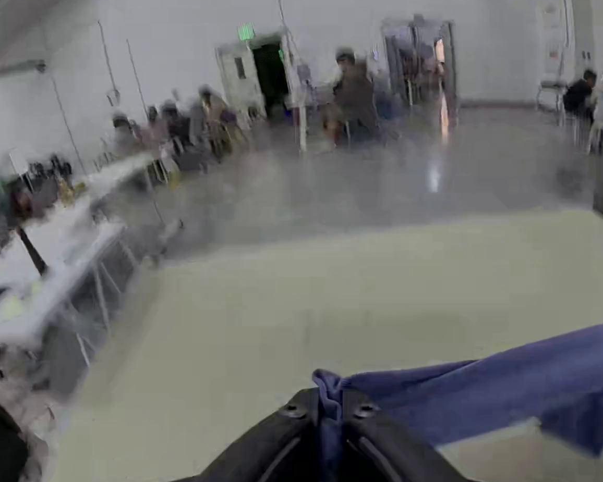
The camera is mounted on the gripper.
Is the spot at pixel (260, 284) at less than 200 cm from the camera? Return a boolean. true
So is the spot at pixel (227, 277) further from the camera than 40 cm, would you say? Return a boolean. true
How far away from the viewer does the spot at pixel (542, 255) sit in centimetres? 73.6 cm
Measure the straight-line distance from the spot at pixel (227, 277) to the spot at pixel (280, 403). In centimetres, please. 51.6 cm
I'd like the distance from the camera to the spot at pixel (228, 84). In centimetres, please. 583.2 cm
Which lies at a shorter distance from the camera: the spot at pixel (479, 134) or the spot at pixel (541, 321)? the spot at pixel (541, 321)
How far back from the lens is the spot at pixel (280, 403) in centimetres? 54.8 cm
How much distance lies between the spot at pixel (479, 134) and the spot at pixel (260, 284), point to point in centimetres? 449.2 cm
